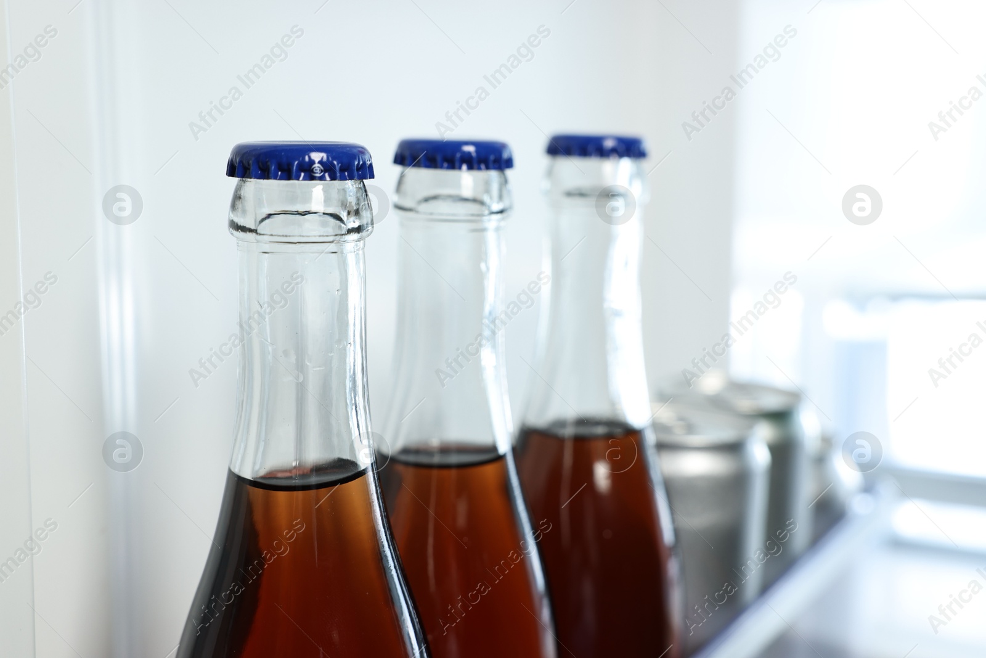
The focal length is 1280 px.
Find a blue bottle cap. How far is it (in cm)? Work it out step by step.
Location: (300, 161)
Opposite edges: (229, 161), (372, 162)
Span in the image = sqrt((372 - 229)^2 + (162 - 161)^2) = 143 px
Physical span: about 2.9 cm
Depth = focal length * physical span / span in the image = 1280 * 2.9 / 143 = 26.0 cm
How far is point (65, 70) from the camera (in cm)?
29.2
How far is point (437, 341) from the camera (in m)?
0.33
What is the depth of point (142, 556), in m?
0.32
